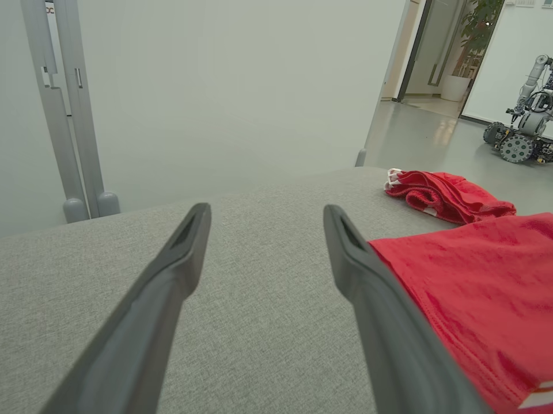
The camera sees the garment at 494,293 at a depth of 26 centimeters.
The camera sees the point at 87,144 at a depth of 55 centimeters.
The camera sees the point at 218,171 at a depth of 78 centimeters.
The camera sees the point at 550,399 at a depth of 19 centimeters.
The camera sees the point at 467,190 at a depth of 43 centimeters.
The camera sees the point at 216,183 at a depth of 80 centimeters.
